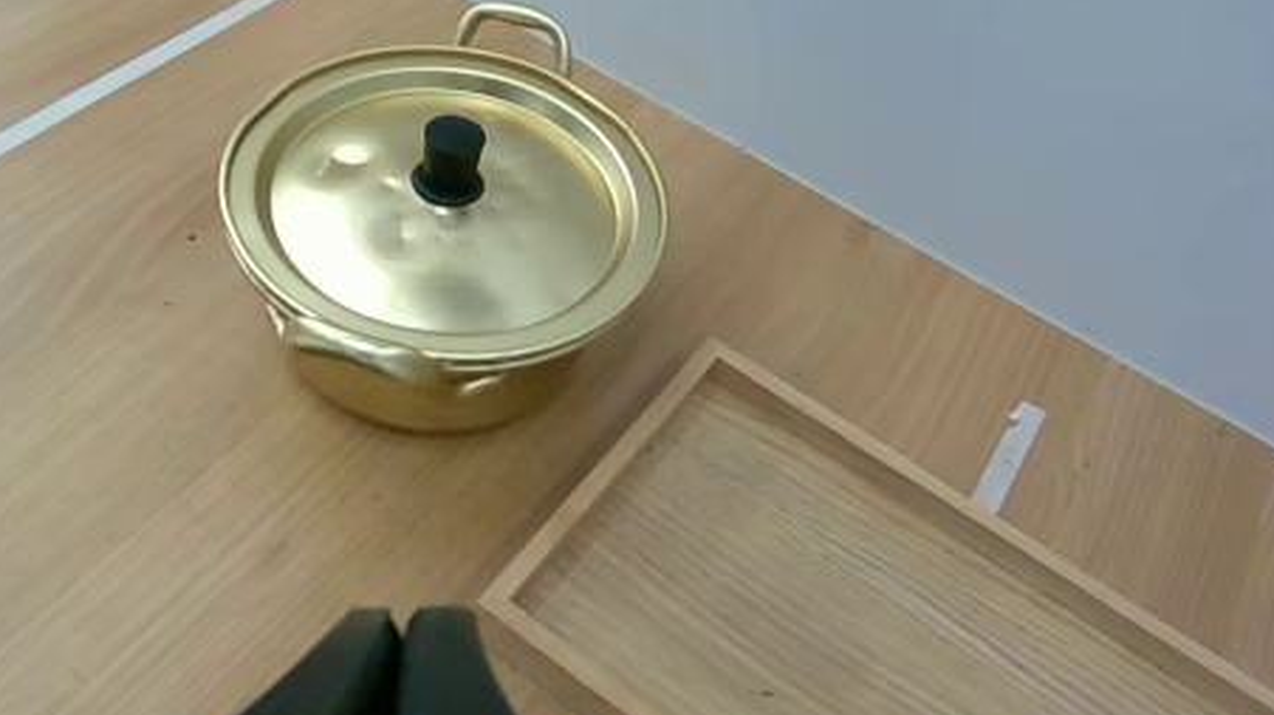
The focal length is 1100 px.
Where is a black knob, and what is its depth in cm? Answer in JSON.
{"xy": [450, 154], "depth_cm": 39.4}
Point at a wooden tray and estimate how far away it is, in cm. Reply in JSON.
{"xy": [894, 662], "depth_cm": 39.5}
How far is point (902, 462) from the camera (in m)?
0.433
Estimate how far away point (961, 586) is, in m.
0.419
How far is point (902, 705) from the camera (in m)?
0.385
